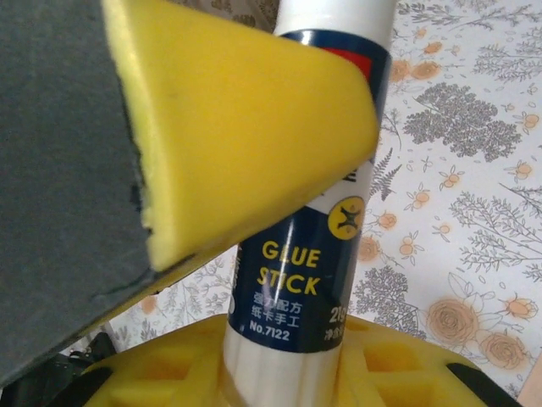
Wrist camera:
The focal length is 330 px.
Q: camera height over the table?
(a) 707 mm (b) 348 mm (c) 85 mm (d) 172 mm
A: (b)
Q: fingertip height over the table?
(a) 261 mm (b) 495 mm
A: (a)
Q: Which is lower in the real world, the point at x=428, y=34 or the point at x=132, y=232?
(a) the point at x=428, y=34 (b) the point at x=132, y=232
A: (a)
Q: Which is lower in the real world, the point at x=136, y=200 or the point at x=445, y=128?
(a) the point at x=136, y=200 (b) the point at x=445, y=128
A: (b)
